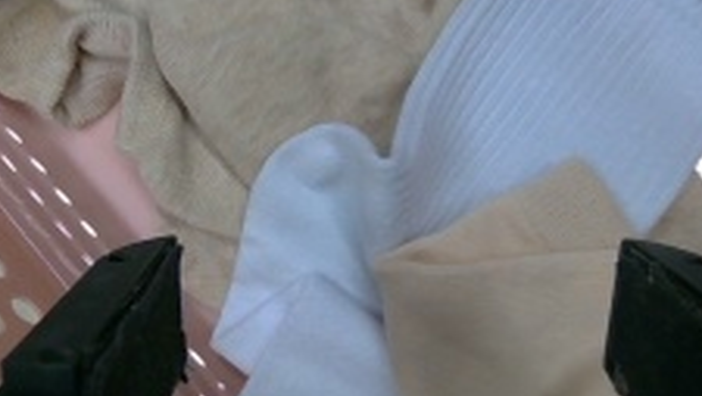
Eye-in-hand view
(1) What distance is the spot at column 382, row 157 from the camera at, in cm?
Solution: 14.9 centimetres.
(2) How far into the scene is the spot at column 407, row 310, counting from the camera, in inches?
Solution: 5.9 inches.
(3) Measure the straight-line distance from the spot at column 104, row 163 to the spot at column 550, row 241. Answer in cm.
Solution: 11.8 centimetres.
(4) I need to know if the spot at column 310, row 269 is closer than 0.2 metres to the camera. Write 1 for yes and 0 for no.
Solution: 1
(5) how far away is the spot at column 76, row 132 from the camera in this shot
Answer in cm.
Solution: 18.5 centimetres.
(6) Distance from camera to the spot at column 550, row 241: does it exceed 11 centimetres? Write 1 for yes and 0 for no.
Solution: 1
